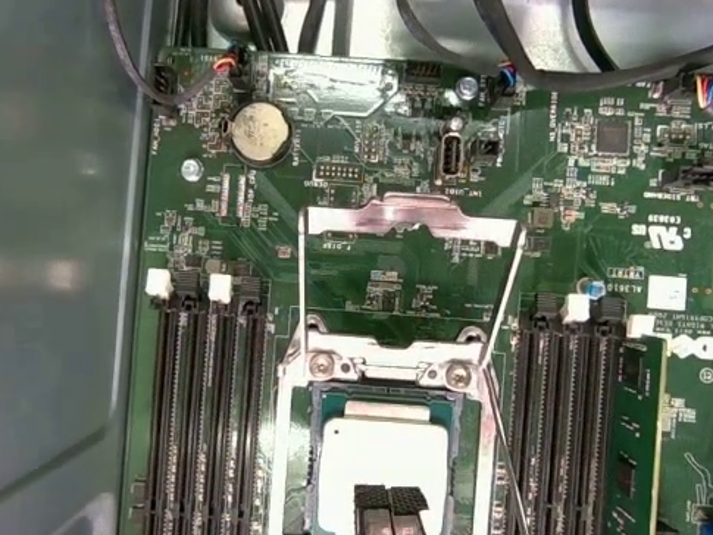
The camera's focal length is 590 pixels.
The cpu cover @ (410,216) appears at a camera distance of 15.3 cm.
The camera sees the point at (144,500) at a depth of 20.0 cm.
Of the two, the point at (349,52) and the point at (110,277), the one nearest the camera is the point at (110,277).
